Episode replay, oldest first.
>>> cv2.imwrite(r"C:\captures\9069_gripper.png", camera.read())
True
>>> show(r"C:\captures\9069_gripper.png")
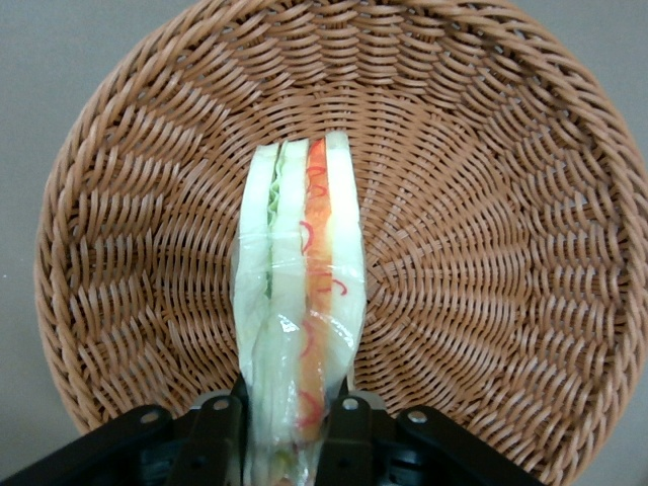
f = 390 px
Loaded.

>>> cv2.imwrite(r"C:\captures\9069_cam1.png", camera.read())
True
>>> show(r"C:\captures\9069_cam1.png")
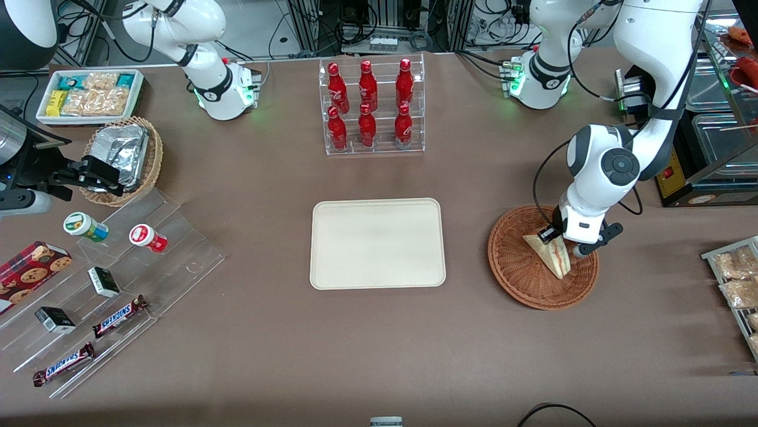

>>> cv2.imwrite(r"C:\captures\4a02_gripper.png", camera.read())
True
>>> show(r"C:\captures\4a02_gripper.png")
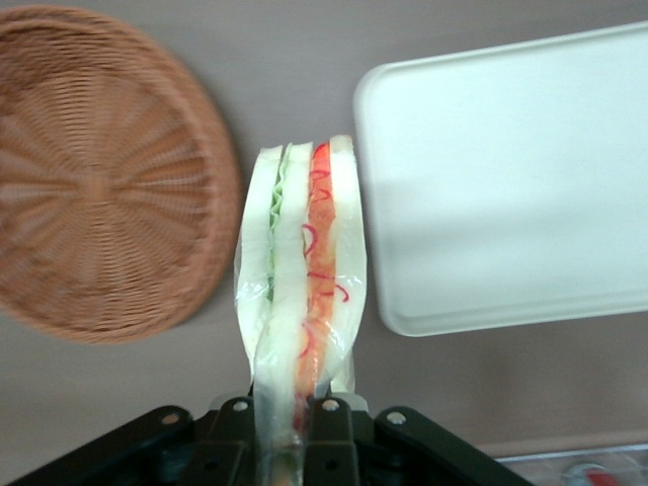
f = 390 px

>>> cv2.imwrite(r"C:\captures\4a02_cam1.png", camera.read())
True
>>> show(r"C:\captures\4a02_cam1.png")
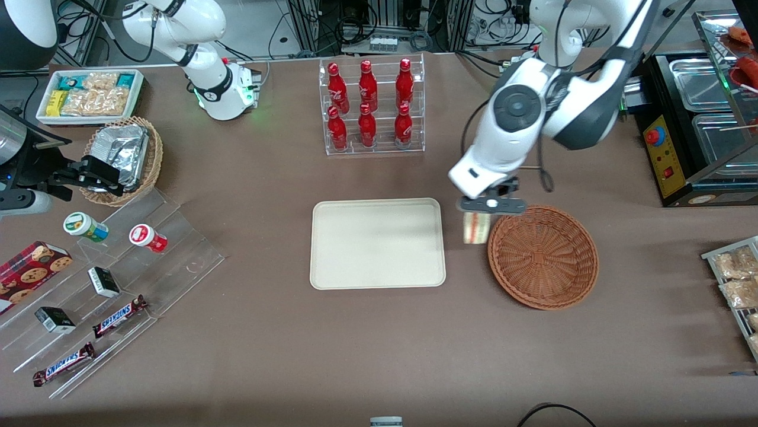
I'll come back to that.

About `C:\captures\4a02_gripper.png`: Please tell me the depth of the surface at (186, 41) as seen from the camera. 14.2 in
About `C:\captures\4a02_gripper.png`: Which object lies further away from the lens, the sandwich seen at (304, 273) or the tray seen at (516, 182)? the tray
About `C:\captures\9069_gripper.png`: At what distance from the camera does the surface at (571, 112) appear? 7.1 in
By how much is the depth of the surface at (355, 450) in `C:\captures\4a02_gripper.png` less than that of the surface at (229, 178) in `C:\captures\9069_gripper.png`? 5.0 in
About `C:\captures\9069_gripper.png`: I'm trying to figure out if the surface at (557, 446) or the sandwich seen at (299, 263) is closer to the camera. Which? the sandwich seen at (299, 263)
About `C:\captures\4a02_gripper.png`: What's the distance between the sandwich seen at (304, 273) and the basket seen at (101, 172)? 12.8 in
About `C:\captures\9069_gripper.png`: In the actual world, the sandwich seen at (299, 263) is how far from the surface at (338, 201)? 1.1 in
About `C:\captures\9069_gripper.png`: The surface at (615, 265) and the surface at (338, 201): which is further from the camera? the surface at (615, 265)
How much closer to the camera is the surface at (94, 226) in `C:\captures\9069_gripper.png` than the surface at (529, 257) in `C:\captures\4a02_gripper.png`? 8.0 in
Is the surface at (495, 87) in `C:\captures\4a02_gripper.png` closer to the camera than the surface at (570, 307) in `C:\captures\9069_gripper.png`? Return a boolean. false
